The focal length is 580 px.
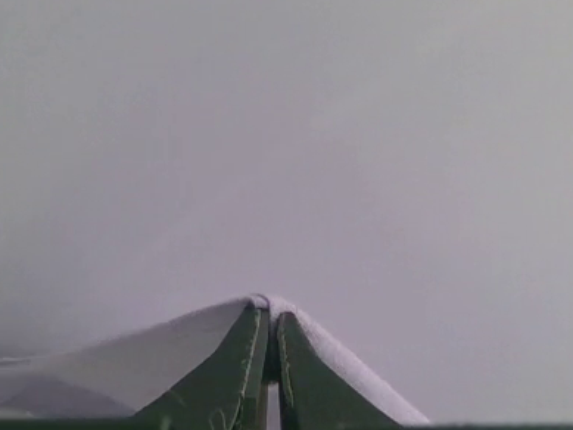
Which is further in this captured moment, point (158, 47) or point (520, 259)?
point (520, 259)

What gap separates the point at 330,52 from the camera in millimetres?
327

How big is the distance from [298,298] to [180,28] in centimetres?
23.6

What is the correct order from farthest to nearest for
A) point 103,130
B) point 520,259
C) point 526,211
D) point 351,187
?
point 520,259 > point 526,211 > point 351,187 > point 103,130

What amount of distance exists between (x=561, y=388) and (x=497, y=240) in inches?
11.06

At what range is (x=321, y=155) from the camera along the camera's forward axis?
1.226 feet

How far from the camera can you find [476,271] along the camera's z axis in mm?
475

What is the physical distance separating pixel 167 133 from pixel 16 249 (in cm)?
13.7

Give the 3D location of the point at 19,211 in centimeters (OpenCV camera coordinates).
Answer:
(-16.9, -0.2, 36.2)

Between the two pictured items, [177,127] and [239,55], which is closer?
[239,55]

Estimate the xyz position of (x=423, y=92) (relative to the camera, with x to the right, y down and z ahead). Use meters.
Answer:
(0.082, -0.073, 0.353)

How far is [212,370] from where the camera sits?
97 mm

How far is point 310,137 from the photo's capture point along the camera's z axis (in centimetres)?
36.3

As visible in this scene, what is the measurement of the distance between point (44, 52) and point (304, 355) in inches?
10.13

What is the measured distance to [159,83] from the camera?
32.2 centimetres

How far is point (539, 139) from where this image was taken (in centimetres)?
39.1

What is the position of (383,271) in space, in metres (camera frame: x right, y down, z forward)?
(0.077, 0.045, 0.458)

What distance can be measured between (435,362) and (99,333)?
317 mm

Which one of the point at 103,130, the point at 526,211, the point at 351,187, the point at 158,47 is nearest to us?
the point at 158,47

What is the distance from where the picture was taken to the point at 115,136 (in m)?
0.34

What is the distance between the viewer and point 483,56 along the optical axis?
343 millimetres

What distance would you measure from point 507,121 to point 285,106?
0.15m

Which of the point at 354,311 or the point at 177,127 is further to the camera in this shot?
the point at 354,311
